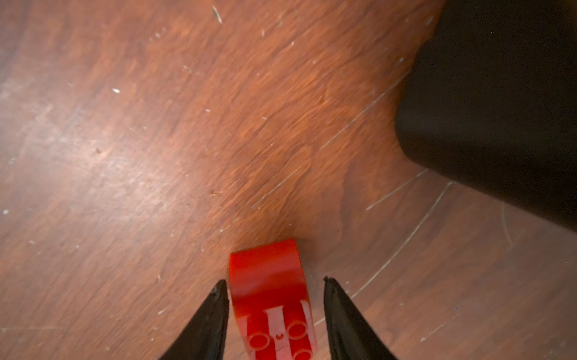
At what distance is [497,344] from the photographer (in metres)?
0.15

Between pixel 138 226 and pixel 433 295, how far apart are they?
0.17 m

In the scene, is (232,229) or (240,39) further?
(232,229)

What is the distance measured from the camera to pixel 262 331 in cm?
7.8

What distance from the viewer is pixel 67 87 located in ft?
0.23

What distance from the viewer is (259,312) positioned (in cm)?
8.2

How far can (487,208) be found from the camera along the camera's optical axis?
10.9 cm

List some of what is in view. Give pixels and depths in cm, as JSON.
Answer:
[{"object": "red curved lego brick", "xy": [269, 289], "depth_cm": 8.4}]

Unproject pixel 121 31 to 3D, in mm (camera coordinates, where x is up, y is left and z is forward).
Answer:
(46, 53, 68)

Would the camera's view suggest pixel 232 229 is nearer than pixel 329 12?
No

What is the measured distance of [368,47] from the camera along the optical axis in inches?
3.01

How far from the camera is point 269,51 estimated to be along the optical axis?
74 mm

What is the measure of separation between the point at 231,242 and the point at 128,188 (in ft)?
0.16

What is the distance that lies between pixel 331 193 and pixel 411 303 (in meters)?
0.09

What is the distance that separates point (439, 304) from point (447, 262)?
3.1cm

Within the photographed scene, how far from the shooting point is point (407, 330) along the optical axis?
0.13m

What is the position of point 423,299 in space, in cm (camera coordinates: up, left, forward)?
(-7.1, -9.0, 12.5)
